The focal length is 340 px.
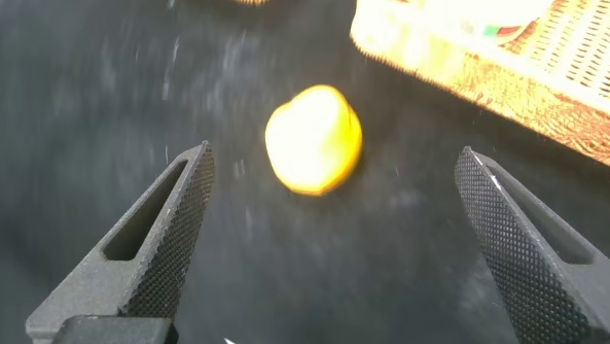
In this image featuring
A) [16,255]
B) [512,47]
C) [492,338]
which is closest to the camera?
[492,338]

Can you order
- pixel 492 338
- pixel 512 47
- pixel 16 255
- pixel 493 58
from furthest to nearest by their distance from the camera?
pixel 16 255 → pixel 512 47 → pixel 492 338 → pixel 493 58

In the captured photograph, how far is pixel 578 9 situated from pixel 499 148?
0.134 meters

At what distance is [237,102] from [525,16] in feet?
0.756

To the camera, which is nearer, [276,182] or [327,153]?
[327,153]

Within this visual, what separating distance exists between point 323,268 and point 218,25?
23.6cm

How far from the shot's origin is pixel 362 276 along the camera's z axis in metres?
0.263

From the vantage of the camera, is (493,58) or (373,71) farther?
(373,71)

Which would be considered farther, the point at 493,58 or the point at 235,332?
the point at 235,332

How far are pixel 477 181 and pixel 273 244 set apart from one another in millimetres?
191

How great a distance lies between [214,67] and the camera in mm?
304

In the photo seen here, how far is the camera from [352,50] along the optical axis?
29.2cm

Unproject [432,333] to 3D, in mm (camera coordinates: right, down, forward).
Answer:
(97, 122, 250)

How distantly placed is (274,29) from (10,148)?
0.891 feet

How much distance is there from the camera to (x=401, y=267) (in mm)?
260

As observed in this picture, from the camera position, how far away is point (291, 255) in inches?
10.69

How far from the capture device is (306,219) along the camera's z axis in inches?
10.81

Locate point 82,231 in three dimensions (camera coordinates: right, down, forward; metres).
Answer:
(-0.196, 0.052, 0.296)

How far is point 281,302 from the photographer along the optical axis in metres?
0.267

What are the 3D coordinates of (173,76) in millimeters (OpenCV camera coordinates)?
(-120, -87, 307)

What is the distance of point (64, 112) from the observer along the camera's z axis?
12.40 inches

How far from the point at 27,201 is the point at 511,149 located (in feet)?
1.392

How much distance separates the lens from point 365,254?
0.265 metres
